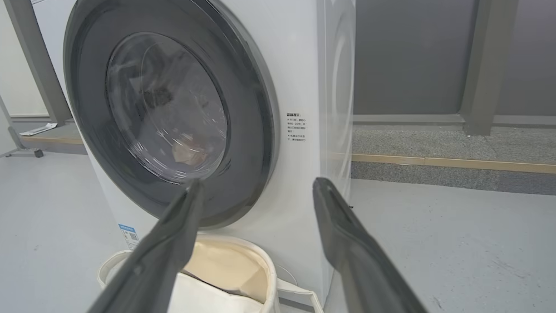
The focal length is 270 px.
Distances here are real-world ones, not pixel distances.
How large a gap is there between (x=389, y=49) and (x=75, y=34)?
1126mm

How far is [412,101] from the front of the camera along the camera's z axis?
125.1 centimetres

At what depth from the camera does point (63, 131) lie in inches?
75.25

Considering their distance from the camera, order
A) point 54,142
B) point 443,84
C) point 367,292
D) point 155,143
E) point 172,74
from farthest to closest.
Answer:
1. point 54,142
2. point 443,84
3. point 155,143
4. point 172,74
5. point 367,292

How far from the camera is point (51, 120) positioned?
195.6 cm

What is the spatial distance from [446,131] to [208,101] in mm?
1111

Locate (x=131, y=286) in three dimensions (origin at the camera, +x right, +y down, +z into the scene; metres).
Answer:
(-0.034, 0.031, 0.063)

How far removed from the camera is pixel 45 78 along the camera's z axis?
1.816 metres

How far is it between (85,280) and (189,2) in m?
0.853

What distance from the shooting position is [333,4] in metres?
0.439

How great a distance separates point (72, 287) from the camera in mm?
767

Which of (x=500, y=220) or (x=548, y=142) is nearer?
(x=500, y=220)

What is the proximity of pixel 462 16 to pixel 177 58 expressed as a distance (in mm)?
1148

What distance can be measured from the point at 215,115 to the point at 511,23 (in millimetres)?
1223

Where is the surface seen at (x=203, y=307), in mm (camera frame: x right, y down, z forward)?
(-160, 323, 585)

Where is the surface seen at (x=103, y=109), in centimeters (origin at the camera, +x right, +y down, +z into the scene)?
(-39.1, -10.5, 58.3)

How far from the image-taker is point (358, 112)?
132.9cm

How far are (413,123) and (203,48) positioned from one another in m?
1.146

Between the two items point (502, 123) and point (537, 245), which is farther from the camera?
point (502, 123)

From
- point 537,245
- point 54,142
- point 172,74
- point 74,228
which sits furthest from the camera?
point 54,142

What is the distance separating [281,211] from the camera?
528 millimetres

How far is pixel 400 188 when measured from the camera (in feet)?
3.586

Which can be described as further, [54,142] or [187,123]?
[54,142]
